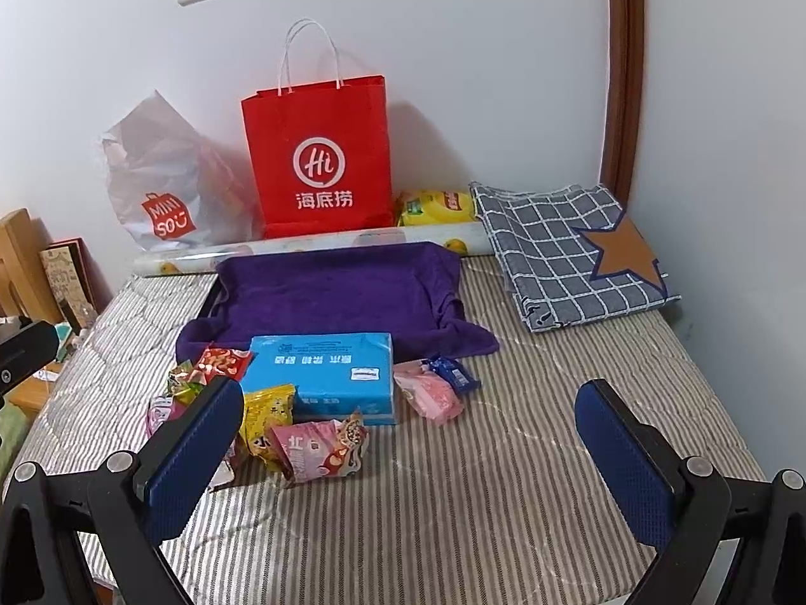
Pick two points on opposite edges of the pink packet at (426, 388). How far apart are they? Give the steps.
Physical span ≈ 3.9 cm
Edge pixels: (409, 402), (442, 378)
Span in the image = √((442 - 409)² + (402 - 378)²) = 41 px
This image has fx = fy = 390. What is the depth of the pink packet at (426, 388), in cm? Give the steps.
Distance = focal length · physical span / span in the image = 390 · 3.9 / 41 = 37.1 cm
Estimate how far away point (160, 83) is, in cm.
59.1
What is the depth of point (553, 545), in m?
0.252
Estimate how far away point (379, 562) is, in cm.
25.1
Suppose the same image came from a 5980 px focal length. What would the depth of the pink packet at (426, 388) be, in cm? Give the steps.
Distance = focal length · physical span / span in the image = 5980 · 3.9 / 41 = 568.8 cm
